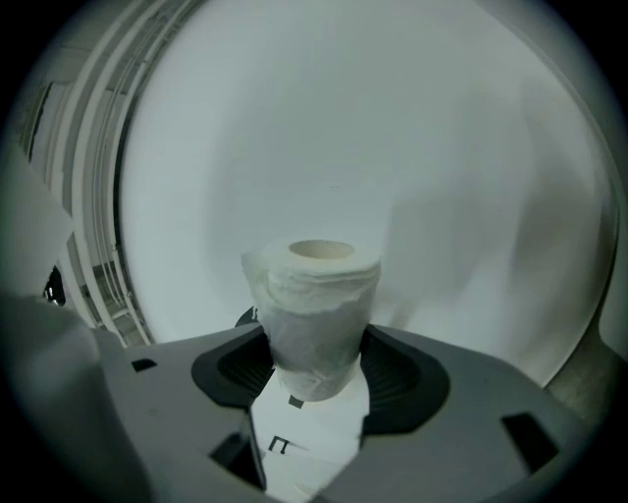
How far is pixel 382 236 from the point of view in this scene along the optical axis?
176 mm

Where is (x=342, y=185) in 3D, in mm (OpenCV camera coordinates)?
(32, -85, 176)

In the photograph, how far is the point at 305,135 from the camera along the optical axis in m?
0.172

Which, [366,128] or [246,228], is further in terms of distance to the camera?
[246,228]

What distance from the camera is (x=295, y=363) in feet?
0.243

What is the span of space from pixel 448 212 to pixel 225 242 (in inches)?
13.81

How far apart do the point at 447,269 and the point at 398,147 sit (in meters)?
0.170

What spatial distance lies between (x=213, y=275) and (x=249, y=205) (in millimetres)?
177

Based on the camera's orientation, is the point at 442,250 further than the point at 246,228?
No

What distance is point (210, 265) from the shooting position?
0.272m

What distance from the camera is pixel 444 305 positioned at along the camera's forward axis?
16.9 centimetres

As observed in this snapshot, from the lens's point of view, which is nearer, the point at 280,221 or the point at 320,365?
the point at 320,365

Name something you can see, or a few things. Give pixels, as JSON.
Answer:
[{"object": "roll", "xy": [312, 305]}]

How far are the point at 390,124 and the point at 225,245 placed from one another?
31.9cm

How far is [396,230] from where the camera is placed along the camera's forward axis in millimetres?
170

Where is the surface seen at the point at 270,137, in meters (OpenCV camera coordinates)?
(-0.072, -0.175, 0.185)

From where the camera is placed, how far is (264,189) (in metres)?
0.204

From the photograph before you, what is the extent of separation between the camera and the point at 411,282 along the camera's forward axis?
177 mm
